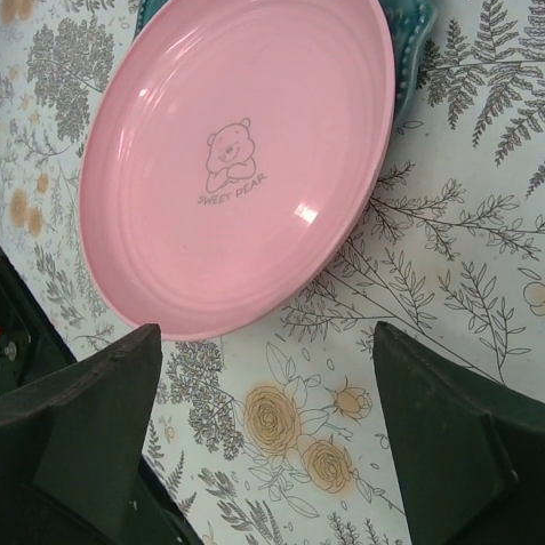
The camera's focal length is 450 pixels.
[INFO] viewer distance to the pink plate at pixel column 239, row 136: 0.237 metres
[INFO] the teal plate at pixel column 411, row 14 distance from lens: 0.183 metres
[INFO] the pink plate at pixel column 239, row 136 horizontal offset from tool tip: Left 0.016 metres
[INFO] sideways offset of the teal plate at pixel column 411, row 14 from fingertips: Right 0.059 metres
